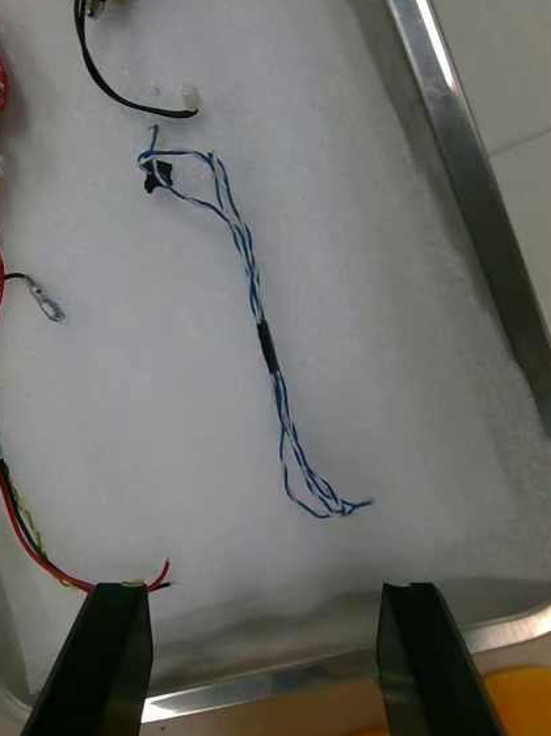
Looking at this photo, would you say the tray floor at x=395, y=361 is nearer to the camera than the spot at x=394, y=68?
nope
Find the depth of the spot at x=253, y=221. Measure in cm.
18.9 centimetres
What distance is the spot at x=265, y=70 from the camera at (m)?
0.178 metres
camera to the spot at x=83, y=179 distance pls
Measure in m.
0.196 metres
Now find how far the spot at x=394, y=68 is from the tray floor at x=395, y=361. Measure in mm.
98 millimetres
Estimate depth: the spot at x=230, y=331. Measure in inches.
7.8 inches
